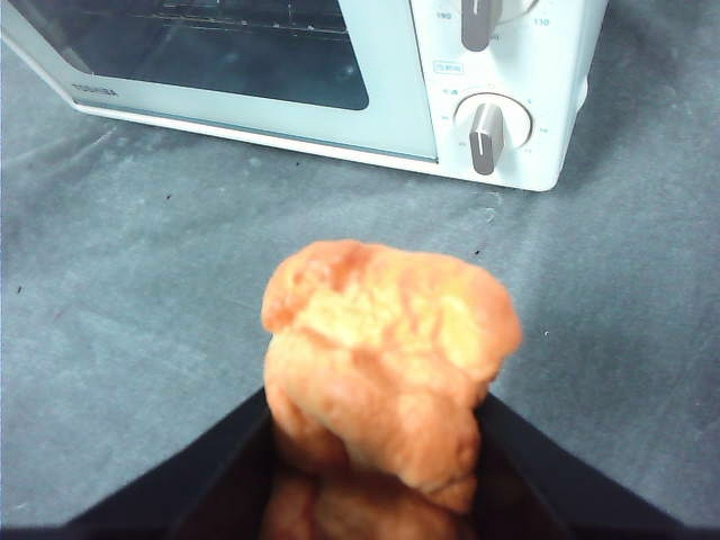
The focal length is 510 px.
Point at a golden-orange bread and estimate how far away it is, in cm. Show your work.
Position in the image: (388, 350)
Endpoints: (351, 468), (410, 253)
Span in pixels = sqrt((410 - 351)^2 + (468 - 253)^2) = 223 px
Real span: about 4.0 cm
Distance = focal length * real span / span in pixels = 510 * 4.0 / 223 = 9.1 cm
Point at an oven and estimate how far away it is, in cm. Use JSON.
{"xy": [281, 66], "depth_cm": 38.4}
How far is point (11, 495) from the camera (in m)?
0.301
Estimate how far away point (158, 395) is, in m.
0.309
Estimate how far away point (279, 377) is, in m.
0.089
